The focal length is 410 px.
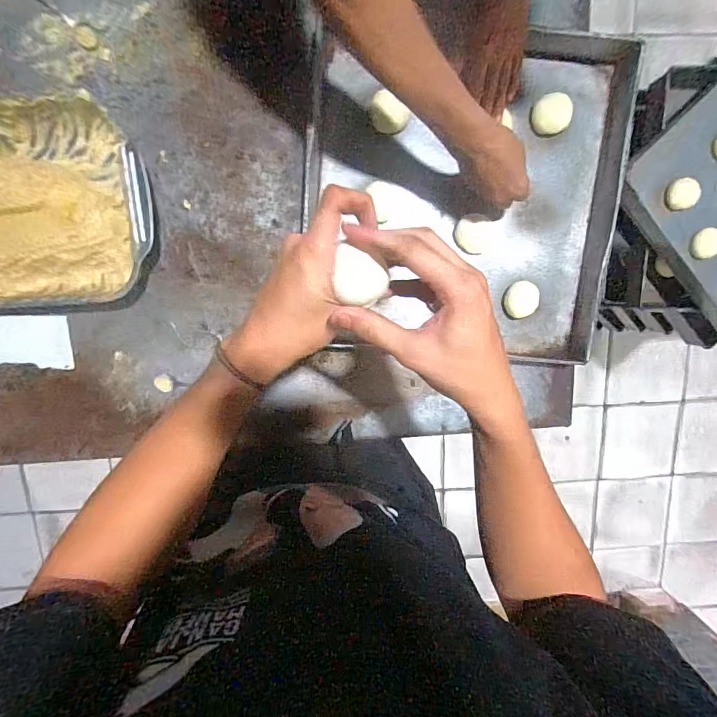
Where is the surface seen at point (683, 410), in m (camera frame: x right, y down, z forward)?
(1.154, 0.186, 1.410)

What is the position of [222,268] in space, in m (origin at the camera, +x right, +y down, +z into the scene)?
(-0.213, -0.141, 0.665)

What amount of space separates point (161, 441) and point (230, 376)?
0.078m

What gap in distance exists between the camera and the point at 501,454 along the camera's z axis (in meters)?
0.324

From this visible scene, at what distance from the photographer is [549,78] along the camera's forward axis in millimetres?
631

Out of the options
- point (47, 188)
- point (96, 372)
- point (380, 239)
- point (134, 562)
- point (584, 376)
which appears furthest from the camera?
point (584, 376)

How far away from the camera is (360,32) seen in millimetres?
441

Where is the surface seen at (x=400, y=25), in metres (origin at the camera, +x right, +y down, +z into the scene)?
(0.045, -0.341, 0.437)

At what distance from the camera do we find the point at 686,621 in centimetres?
134.4

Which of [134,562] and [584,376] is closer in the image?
[134,562]

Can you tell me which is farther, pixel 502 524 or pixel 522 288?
pixel 522 288

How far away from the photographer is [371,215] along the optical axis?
0.307 meters

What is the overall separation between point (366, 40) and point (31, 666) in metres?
0.603

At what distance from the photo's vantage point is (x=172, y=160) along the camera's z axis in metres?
0.643

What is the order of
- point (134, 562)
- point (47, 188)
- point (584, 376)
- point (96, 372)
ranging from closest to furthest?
point (134, 562) < point (47, 188) < point (96, 372) < point (584, 376)

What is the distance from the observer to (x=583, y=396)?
1.449m

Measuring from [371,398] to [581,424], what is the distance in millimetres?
1106

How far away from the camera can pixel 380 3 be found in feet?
1.400

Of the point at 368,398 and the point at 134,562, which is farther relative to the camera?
the point at 368,398

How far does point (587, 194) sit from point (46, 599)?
0.810 meters

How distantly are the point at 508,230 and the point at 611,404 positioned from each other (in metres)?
1.087

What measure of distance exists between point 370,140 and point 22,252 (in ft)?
1.757

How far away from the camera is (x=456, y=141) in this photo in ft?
1.641
